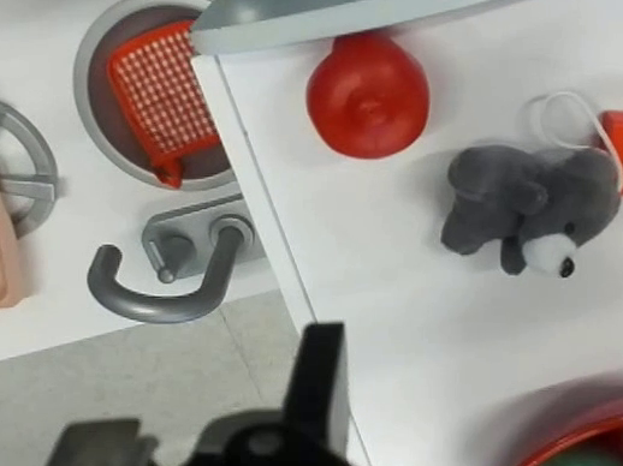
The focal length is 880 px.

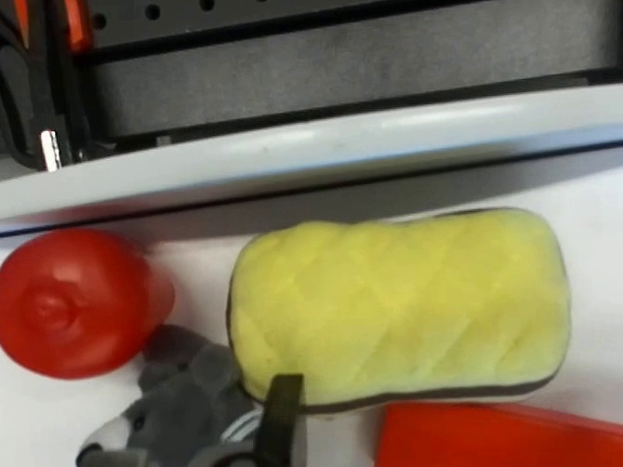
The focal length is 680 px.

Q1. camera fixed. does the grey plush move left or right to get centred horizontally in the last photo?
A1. Right.

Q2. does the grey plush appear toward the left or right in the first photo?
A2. Right.

